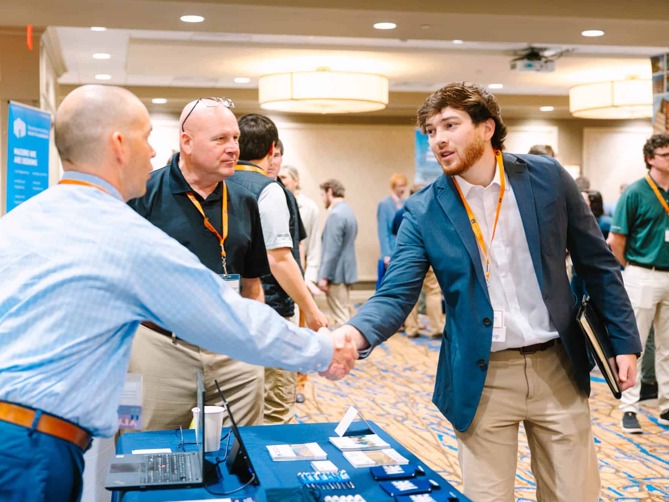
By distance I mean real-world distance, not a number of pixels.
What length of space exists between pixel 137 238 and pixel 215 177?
122 cm

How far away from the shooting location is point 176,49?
807 centimetres

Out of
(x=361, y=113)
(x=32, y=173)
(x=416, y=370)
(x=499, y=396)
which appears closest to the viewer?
(x=499, y=396)

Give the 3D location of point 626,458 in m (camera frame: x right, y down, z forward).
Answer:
(1.70, 1.20, 4.28)

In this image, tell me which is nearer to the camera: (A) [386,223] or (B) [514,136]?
(A) [386,223]

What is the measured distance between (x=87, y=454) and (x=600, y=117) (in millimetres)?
9457

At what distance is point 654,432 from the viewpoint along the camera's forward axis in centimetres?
478

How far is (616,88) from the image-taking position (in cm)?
869

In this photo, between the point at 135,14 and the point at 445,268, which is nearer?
the point at 445,268

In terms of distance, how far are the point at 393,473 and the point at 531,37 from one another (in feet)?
17.2

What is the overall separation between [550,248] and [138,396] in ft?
4.13

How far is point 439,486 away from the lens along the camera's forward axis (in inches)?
72.9

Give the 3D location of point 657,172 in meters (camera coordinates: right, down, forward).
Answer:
(2.16, -0.53, 4.93)

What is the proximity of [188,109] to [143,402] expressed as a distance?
109 cm

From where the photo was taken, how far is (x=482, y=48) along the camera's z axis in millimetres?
8308

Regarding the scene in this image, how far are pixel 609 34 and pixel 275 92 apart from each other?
12.4 ft

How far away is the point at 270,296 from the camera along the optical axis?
12.5ft

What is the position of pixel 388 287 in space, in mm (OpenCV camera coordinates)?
(169, 115, 2313)

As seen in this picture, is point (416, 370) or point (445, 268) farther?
point (416, 370)

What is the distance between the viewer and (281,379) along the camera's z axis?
3.87m

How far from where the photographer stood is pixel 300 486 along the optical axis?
184 cm

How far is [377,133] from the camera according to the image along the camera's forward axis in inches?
503

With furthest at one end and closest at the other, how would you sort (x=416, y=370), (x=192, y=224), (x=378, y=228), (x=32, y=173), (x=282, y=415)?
(x=378, y=228), (x=416, y=370), (x=32, y=173), (x=282, y=415), (x=192, y=224)
